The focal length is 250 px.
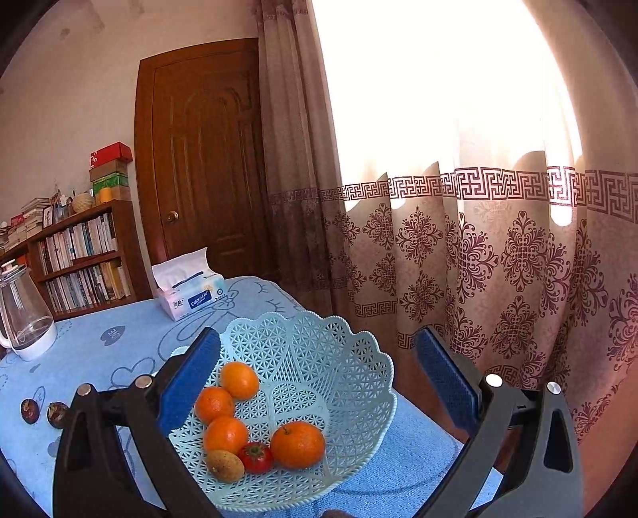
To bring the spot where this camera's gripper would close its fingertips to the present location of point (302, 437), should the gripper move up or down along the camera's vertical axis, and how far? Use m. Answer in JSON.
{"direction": "down", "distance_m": 0.085}

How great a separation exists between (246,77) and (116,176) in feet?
3.21

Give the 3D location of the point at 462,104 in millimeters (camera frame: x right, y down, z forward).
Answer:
(284, -305, 342)

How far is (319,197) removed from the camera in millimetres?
1030

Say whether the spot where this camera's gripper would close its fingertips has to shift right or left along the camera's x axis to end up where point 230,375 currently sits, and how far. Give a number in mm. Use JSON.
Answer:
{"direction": "left", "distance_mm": 83}

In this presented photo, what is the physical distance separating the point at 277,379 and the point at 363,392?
0.331ft

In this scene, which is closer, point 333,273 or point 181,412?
point 181,412

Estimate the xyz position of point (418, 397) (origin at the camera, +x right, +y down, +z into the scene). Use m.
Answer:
(0.317, 0.425, 0.635)

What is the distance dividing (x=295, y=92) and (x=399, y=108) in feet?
1.94

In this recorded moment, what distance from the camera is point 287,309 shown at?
0.40 metres

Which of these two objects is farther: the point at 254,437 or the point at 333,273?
the point at 333,273

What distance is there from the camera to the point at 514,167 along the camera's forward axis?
290 mm

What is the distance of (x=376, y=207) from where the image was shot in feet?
2.41

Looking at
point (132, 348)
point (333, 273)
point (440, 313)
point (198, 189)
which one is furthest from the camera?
point (198, 189)

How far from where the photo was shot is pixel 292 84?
896 mm

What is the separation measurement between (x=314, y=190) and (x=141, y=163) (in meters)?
1.06

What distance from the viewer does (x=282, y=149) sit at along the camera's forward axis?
98.5 centimetres

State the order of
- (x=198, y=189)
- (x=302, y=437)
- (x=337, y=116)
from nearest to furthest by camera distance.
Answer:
(x=302, y=437), (x=337, y=116), (x=198, y=189)

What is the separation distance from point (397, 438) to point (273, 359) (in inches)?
6.19

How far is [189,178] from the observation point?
1.22m

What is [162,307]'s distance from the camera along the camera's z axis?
1.441 ft

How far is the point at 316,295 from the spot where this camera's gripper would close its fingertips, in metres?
1.01

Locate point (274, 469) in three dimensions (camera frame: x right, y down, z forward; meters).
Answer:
(-0.032, 0.159, 0.134)

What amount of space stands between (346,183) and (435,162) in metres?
0.30

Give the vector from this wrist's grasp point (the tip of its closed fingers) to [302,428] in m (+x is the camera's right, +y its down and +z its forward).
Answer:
(-0.011, 0.083, 0.016)

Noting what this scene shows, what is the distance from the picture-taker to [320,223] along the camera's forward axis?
1.05 metres

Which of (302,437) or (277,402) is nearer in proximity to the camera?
(302,437)
